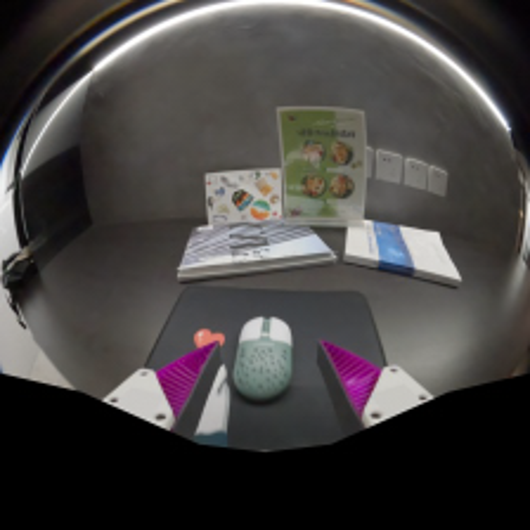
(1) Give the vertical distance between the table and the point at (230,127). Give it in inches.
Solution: Roughly 11 inches
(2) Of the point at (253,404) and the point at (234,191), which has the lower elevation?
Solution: The point at (253,404)
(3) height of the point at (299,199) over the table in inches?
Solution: Roughly 3 inches
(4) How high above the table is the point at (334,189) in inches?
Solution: Roughly 4 inches
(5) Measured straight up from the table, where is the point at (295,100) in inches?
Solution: Roughly 14 inches
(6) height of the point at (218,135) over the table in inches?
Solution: Roughly 10 inches
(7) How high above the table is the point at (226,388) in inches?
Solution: Roughly 0 inches
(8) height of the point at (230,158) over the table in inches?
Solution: Roughly 7 inches
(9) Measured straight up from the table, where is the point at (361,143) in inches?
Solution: Roughly 9 inches
